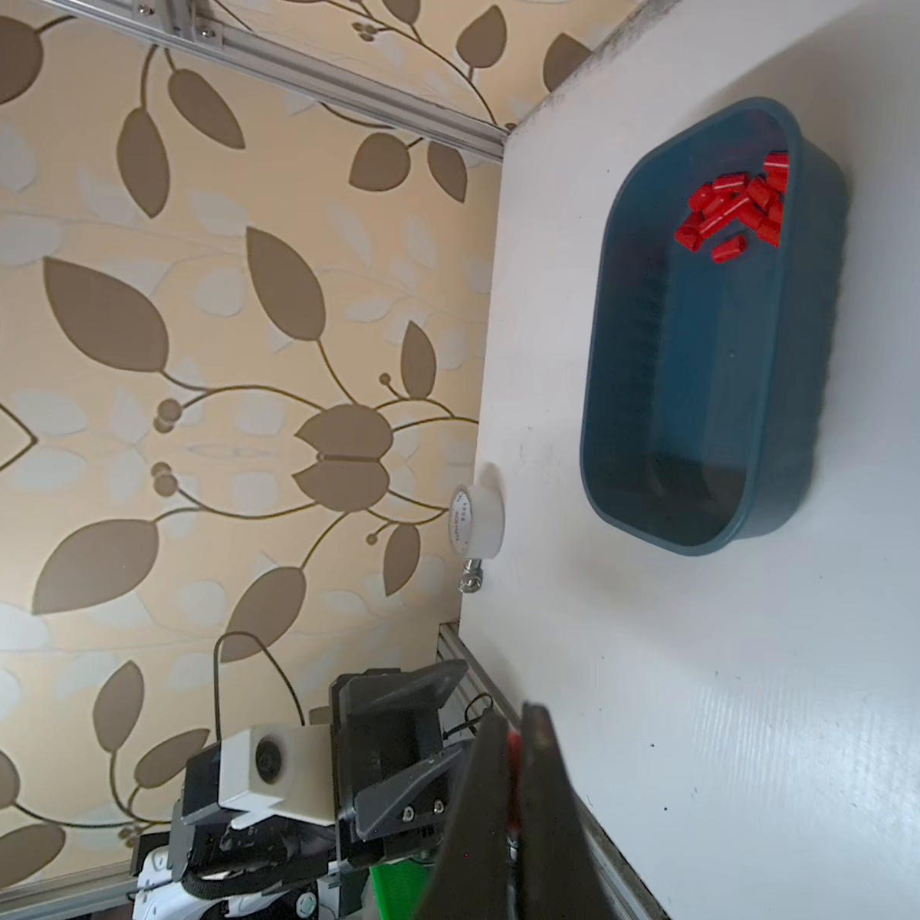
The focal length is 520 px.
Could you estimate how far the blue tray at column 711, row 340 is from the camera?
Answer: 380 millimetres
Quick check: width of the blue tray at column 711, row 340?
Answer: 164 millimetres
